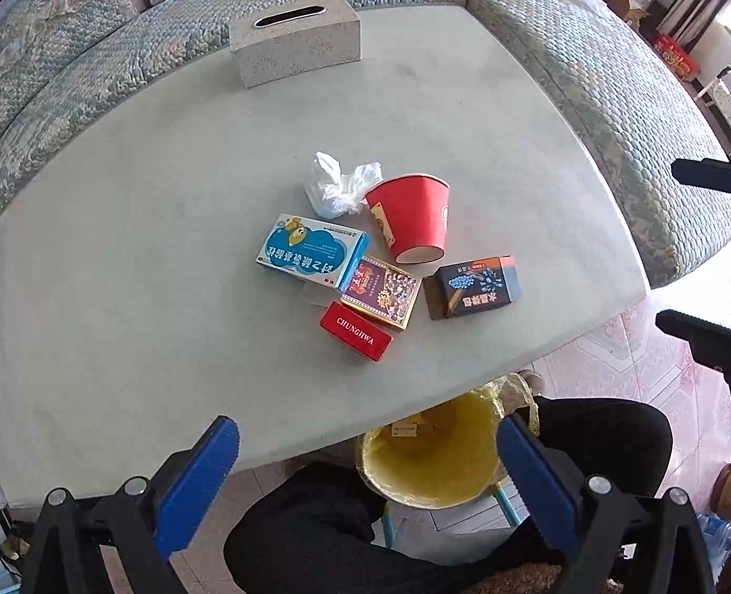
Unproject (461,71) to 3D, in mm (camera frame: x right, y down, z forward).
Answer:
(156, -380, 428)

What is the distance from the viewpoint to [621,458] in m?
0.31

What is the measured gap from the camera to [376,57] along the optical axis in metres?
0.43

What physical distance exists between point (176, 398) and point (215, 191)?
26.9 centimetres

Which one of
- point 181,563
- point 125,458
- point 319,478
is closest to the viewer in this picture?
point 125,458

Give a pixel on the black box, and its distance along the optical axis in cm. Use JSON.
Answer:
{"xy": [474, 286], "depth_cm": 33.2}

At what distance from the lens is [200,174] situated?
15.18 inches

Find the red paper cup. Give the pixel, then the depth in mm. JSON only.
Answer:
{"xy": [413, 219], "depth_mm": 322}

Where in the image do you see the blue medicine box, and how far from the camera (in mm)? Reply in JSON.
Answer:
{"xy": [313, 251], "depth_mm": 316}

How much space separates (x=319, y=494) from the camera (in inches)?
17.27

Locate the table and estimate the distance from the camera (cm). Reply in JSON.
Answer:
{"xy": [107, 298], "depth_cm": 35.4}

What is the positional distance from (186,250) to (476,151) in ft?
1.33

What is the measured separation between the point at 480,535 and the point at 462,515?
0.38 m

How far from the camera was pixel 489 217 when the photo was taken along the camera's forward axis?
1.239 feet

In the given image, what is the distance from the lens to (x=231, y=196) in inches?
14.91

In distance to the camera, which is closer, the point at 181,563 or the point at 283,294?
the point at 283,294

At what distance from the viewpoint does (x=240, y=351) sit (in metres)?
0.34

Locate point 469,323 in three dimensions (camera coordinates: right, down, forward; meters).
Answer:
(0.119, 0.029, 0.354)

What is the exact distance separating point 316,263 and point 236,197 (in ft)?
0.55

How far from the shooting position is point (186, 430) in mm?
326

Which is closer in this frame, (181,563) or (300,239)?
(300,239)
